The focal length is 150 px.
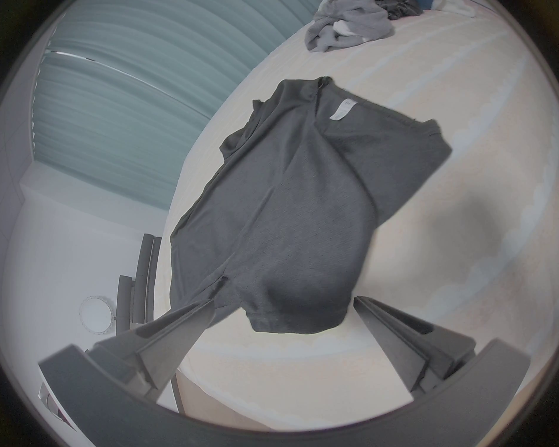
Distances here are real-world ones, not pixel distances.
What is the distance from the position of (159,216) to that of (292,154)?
8.560 feet

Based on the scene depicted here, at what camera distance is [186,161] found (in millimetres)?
1026

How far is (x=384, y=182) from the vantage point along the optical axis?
0.099 m

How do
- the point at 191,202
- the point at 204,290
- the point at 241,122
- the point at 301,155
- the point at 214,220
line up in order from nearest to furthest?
the point at 301,155 < the point at 204,290 < the point at 214,220 < the point at 241,122 < the point at 191,202

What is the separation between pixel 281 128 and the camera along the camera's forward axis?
20.9 cm

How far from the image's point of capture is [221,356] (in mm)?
163

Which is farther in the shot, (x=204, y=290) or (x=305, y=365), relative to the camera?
(x=204, y=290)

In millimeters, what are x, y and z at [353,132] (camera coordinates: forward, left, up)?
(127, -72, 89)

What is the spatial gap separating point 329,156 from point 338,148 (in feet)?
0.041

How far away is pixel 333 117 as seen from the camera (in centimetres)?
15.0

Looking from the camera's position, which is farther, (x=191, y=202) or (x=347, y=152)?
(x=191, y=202)

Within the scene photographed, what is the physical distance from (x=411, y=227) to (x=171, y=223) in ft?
2.703

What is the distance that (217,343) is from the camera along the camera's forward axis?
0.176 metres

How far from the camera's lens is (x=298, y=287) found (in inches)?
4.66

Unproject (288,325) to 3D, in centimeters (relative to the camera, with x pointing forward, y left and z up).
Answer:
(11.1, -0.7, -8.4)

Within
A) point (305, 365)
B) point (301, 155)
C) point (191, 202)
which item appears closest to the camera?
point (305, 365)

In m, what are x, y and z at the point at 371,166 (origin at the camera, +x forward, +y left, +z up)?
(0.109, -0.074, 0.046)

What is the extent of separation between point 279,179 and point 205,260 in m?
0.197

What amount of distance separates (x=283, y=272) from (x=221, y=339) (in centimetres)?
15.1

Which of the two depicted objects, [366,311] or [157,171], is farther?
[157,171]

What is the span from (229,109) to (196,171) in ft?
1.113

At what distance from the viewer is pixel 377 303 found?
7.0cm

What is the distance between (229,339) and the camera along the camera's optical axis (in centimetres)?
16.2
